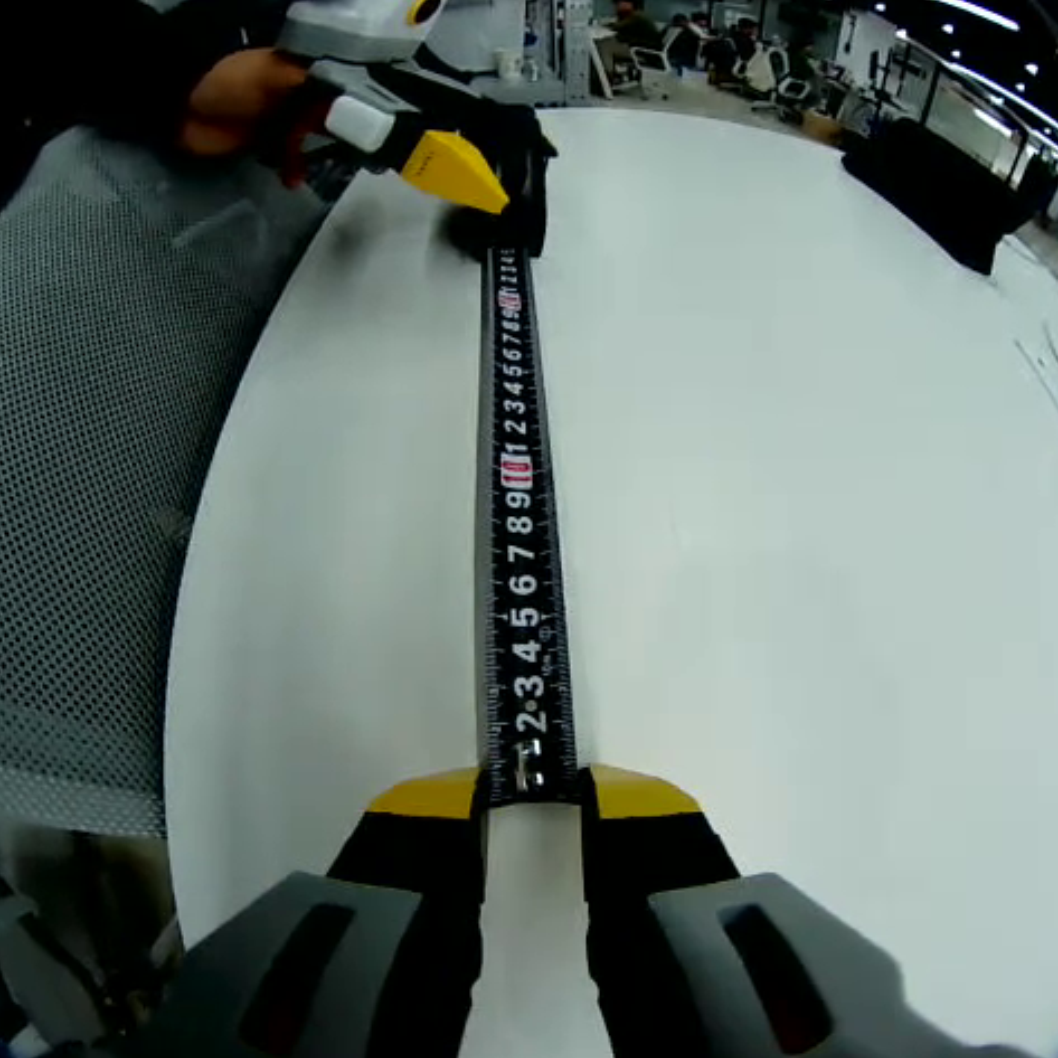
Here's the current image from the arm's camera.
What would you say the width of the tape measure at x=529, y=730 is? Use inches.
0.9 inches
